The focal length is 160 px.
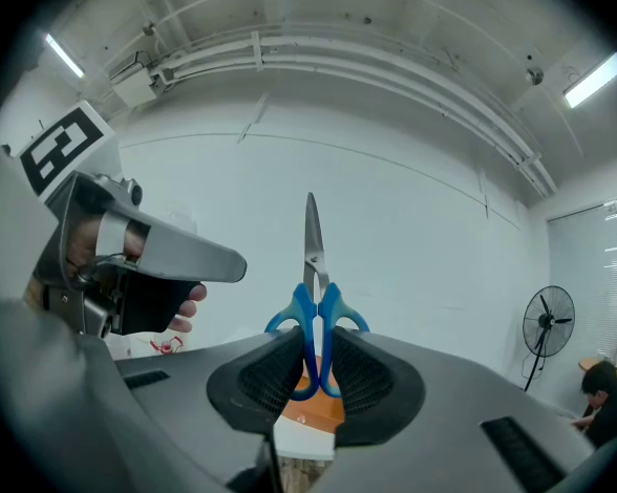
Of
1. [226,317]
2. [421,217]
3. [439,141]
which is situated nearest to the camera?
[226,317]

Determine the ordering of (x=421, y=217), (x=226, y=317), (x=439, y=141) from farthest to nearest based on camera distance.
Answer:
(x=439, y=141), (x=421, y=217), (x=226, y=317)

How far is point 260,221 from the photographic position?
102.9 centimetres

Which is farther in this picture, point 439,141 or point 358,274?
point 439,141

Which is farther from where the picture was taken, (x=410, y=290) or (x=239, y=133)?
(x=239, y=133)

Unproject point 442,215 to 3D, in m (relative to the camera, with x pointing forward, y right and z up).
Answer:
(1.055, 1.105, 0.262)

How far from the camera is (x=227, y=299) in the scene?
3.096 ft

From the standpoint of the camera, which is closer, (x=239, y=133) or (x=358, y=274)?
(x=358, y=274)

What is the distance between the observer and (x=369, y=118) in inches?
47.83

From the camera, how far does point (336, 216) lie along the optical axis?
104.6cm

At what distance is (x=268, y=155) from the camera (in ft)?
3.648

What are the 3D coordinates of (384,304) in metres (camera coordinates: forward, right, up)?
(0.953, 0.505, -0.390)

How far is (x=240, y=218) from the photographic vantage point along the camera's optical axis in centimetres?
103.1

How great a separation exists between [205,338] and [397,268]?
4.601 feet

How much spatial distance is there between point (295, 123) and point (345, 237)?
42.84 inches

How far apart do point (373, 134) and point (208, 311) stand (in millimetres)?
1904

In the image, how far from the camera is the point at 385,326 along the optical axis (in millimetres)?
927

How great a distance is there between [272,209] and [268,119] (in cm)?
91.3

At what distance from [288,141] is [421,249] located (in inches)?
52.31

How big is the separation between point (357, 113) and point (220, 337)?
2166 millimetres

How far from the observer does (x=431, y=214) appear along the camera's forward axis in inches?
41.55

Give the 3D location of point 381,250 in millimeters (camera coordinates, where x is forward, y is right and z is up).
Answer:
(1013, 495, -25)

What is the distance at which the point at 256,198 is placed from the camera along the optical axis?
1.055 meters
